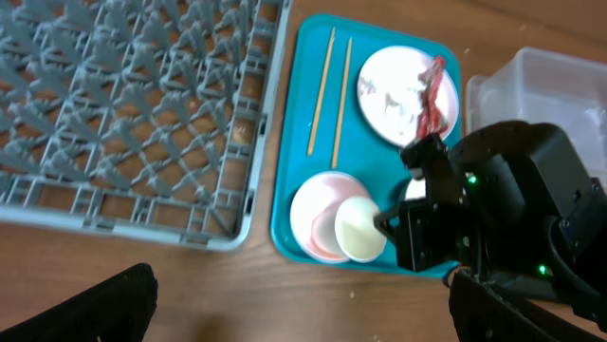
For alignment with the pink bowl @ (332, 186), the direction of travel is right.
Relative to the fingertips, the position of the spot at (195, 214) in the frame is higher.
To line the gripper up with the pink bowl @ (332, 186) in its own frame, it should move 3.9 centimeters right and 13.7 centimeters down.
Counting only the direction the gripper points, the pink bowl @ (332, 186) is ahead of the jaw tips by 30.9 centimeters.
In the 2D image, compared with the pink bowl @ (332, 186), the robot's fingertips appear lower.
